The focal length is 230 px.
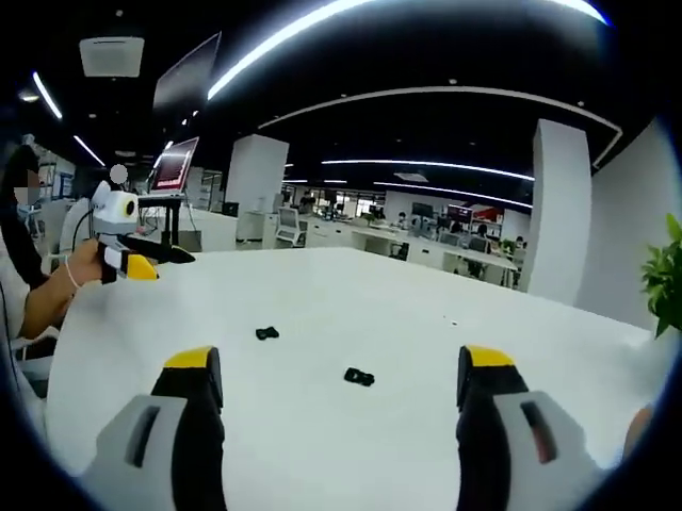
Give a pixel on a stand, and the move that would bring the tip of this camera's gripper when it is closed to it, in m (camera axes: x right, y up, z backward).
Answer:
(175,218), offset (-0.804, 0.239, -0.740)

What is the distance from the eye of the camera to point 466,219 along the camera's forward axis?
4.366 meters

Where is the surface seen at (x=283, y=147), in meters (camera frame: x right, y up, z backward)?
(-1.402, 2.729, -5.049)

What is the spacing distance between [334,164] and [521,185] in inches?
174.37

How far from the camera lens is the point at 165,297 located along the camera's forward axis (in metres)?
0.310

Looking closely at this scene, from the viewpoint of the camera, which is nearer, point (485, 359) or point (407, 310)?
point (485, 359)

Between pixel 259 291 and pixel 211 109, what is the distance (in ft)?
15.583

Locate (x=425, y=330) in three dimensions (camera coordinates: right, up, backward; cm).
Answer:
(15.1, -13.1, -36.7)

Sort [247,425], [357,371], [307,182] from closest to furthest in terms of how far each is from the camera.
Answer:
[247,425], [357,371], [307,182]

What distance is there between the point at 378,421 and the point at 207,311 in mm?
294

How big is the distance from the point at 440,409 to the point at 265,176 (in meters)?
5.469

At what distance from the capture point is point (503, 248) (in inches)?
143.92

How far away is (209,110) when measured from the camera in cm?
326.2

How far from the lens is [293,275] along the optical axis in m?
0.584

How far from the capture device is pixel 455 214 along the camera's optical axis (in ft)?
14.659

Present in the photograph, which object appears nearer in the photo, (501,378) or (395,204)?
(501,378)

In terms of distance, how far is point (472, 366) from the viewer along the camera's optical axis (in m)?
0.079

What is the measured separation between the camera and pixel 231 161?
15.562ft
